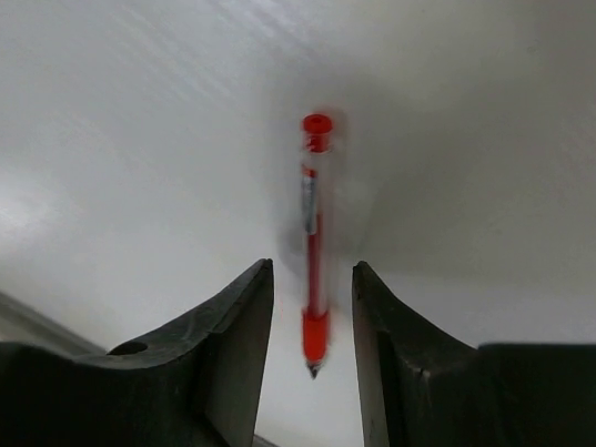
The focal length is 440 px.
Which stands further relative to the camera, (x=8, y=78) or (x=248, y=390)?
(x=8, y=78)

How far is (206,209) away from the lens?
0.156 meters

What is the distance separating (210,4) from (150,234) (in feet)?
0.320

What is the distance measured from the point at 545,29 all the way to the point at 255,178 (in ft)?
0.289

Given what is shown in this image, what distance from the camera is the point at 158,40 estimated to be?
0.383ft

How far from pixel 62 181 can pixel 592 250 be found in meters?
0.182

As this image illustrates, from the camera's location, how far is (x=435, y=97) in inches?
4.12

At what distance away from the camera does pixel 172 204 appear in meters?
0.160

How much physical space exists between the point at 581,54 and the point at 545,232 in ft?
0.171

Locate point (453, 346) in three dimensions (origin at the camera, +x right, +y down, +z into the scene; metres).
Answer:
(0.028, 0.022, 0.076)

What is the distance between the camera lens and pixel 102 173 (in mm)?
159

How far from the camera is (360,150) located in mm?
121

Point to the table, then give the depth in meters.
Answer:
(131, 84), 0.129 meters

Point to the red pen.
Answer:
(313, 230)

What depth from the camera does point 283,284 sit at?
0.569ft

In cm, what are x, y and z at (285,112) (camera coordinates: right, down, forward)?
(-0.3, -3.1, 12.0)

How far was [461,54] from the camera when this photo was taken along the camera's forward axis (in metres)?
0.096

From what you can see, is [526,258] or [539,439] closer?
[539,439]

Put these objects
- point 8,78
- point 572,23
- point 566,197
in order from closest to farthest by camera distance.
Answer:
point 572,23
point 566,197
point 8,78
